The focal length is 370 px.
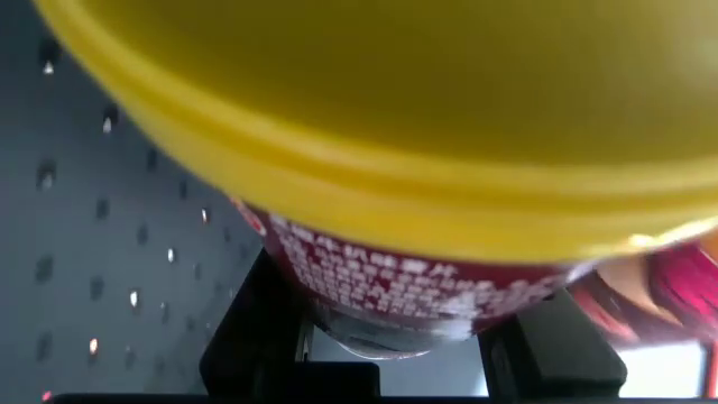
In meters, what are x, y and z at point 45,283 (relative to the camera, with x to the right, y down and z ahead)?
(-0.090, 0.022, 0.105)

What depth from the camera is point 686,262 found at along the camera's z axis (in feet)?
0.494

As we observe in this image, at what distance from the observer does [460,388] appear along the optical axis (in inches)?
9.53

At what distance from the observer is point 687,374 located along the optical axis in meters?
0.240

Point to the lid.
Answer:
(392,124)

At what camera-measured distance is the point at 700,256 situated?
5.70 inches

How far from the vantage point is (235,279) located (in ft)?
0.683

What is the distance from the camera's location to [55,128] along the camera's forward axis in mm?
97

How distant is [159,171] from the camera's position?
0.126 metres

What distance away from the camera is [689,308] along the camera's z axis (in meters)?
0.157

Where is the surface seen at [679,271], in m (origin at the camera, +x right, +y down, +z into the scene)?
(0.136, 0.027, 0.154)
